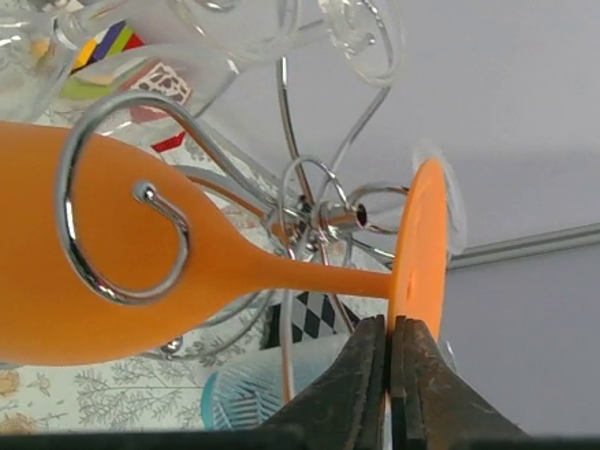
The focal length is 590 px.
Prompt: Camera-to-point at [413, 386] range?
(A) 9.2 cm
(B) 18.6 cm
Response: (A) 9.2 cm

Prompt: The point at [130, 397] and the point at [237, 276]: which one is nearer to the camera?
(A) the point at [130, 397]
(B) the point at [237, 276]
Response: (B) the point at [237, 276]

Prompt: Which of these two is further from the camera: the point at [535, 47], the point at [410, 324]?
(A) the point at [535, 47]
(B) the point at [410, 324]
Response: (A) the point at [535, 47]

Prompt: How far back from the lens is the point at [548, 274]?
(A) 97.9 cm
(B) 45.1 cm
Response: (A) 97.9 cm

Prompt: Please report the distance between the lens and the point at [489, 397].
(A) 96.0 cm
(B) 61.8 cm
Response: (A) 96.0 cm

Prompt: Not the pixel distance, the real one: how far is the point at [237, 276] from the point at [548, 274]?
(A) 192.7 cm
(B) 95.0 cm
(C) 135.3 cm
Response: (B) 95.0 cm

